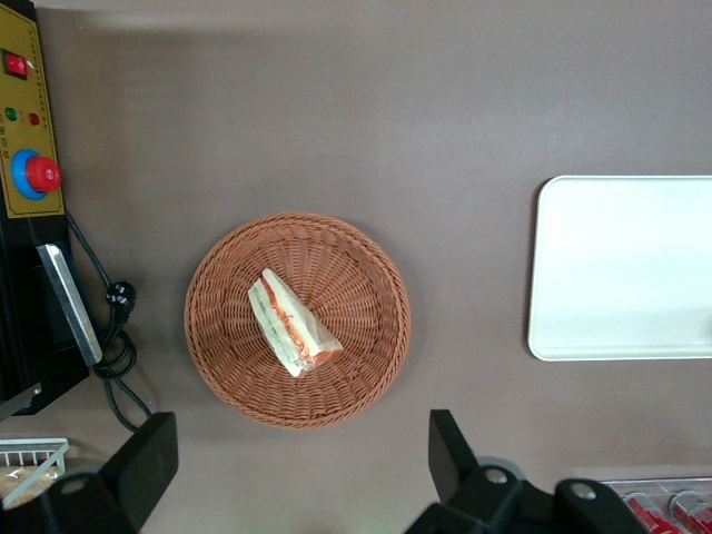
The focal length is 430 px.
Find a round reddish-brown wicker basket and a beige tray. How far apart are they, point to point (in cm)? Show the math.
Round reddish-brown wicker basket: pixel (223, 366), depth: about 59.4 cm
Beige tray: pixel (623, 268), depth: about 61.5 cm
Gap in the image plane: about 58.3 cm
Depth gap = 61.5 - 59.4 = 2.1 cm
Total distance = sqrt(gap in the image plane^2 + depth gap^2) = sqrt(58.3^2 + 2.1^2) = 58.3 cm
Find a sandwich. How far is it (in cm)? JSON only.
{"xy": [293, 324], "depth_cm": 51.8}
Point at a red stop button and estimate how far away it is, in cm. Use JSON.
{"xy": [32, 176], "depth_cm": 48.8}
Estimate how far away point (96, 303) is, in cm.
59.9
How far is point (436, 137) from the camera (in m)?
0.578
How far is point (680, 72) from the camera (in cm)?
57.0
